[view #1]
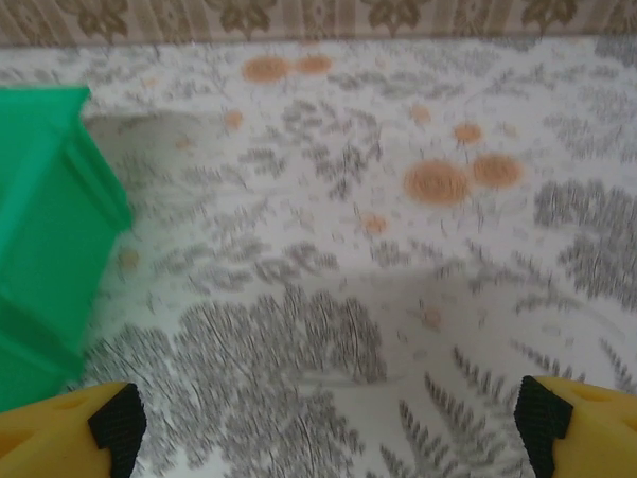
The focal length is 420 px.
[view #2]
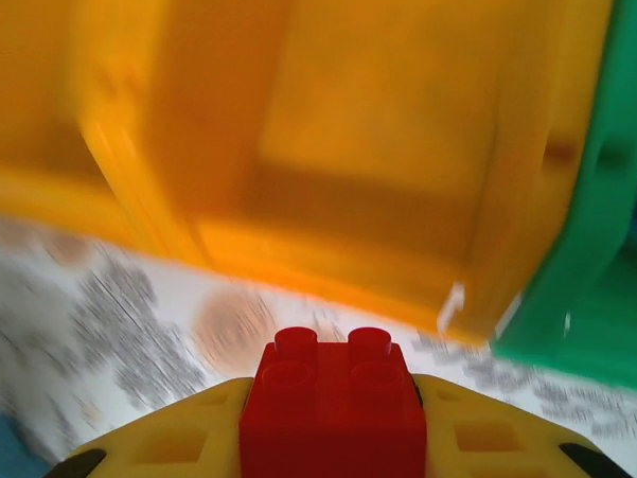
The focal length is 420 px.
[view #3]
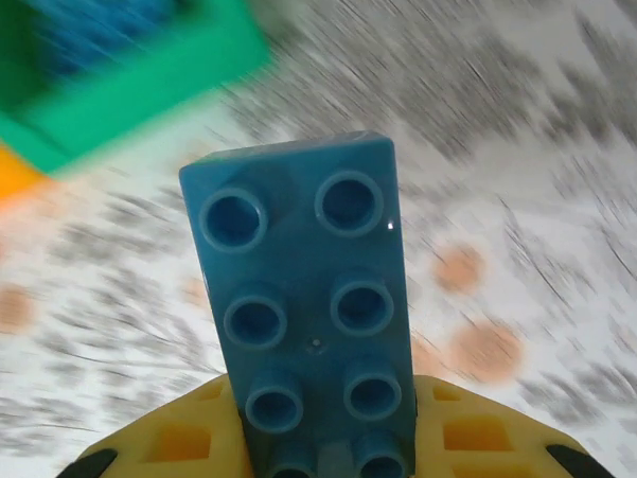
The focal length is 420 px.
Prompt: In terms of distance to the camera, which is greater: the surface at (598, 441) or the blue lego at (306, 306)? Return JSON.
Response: {"value": "surface at (598, 441)"}

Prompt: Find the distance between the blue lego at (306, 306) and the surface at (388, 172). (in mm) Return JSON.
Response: {"value_mm": 24}

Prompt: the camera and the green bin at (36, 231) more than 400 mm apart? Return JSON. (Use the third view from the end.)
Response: {"value": false}

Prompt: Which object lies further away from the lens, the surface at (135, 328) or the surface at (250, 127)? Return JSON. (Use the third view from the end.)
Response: {"value": "surface at (250, 127)"}

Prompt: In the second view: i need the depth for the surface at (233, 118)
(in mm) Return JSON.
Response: {"value_mm": 162}

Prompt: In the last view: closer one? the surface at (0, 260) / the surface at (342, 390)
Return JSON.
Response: {"value": "surface at (342, 390)"}

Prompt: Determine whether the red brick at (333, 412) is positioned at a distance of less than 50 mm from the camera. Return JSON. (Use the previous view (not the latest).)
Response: {"value": false}

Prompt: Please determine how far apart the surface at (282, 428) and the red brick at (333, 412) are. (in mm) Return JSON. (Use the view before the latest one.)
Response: {"value_mm": 9}

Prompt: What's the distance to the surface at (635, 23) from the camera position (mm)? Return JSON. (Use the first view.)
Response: {"value_mm": 369}

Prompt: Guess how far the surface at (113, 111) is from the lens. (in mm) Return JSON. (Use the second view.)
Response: {"value_mm": 117}

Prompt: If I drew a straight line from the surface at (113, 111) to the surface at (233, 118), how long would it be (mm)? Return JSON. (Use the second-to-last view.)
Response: {"value_mm": 52}

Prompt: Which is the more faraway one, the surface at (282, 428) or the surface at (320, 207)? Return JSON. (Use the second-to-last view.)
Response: {"value": "surface at (320, 207)"}

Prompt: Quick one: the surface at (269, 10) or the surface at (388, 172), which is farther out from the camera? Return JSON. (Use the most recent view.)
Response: {"value": "surface at (269, 10)"}

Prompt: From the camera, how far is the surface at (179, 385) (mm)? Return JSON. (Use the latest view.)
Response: {"value_mm": 217}

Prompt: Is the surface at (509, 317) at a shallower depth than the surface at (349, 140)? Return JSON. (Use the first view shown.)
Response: {"value": true}

